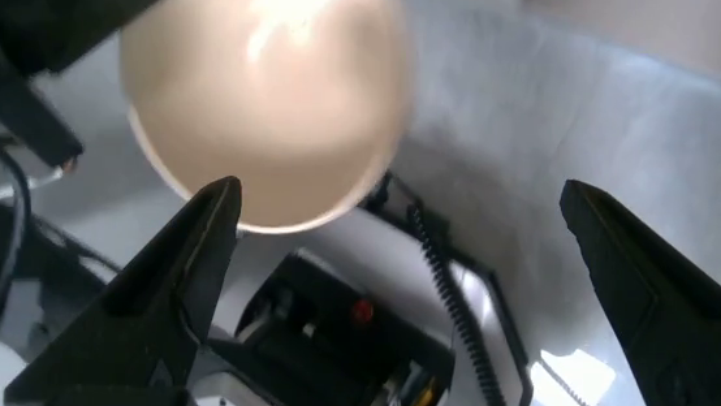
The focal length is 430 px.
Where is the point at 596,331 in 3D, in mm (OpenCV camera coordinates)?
(372, 202, 656)

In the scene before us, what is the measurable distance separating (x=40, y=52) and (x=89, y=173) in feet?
1.926

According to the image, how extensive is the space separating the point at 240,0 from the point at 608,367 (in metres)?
0.721

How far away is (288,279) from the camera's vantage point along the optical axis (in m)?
0.588

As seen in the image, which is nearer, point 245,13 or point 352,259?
point 245,13

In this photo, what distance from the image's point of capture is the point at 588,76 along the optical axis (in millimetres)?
642

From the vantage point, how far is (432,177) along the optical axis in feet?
2.446

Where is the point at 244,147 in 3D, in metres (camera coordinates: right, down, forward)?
(-0.069, -0.033, 0.253)

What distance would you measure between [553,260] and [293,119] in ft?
1.857

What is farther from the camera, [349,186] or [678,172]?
[678,172]

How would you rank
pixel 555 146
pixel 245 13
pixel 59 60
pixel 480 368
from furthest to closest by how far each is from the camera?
pixel 555 146, pixel 480 368, pixel 245 13, pixel 59 60

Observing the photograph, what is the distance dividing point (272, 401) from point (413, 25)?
626 millimetres

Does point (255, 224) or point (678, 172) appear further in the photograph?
point (678, 172)

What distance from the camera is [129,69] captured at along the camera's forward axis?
0.221 metres

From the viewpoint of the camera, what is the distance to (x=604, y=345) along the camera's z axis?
654 mm

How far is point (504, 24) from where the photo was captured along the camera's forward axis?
0.683 meters

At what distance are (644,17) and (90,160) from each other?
81.1 centimetres

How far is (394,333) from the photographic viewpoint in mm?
566

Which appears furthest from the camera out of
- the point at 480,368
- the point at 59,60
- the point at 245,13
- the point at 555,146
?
the point at 555,146

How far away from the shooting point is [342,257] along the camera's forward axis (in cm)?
57.8

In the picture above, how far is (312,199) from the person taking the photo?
0.234m

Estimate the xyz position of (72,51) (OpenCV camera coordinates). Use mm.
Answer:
(-123, -65, 185)

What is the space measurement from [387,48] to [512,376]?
435mm
